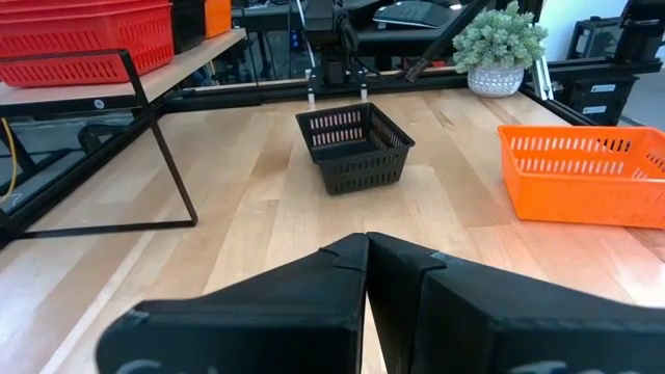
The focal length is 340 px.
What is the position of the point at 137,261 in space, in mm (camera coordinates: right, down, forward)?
(-192, 68, 324)

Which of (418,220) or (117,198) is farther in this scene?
(117,198)

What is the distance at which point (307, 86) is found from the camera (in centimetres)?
72.5

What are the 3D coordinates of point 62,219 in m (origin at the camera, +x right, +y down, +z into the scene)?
(-0.325, 0.034, 0.397)

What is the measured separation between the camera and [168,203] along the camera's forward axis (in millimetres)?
410

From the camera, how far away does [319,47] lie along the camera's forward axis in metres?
0.655

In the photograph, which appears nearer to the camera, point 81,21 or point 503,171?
point 81,21

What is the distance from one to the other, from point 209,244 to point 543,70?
0.631 metres

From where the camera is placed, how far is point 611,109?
0.703 m

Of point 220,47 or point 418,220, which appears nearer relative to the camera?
point 418,220

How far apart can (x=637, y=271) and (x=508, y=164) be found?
0.460 ft

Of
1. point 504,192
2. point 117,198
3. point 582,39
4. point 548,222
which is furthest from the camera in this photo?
point 582,39

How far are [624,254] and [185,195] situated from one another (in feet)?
1.346

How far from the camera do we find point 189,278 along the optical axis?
298 mm

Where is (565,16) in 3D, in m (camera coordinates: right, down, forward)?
(1.880, -1.429, 2.714)

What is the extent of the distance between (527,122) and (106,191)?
623 millimetres

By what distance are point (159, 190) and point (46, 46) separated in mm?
198

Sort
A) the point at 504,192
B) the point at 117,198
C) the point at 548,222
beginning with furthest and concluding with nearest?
the point at 117,198
the point at 504,192
the point at 548,222

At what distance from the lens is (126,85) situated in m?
0.293

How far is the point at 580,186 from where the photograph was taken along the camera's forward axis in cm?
30.0

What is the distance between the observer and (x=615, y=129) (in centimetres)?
37.1

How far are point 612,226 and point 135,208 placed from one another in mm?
513

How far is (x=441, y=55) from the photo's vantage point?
710 millimetres
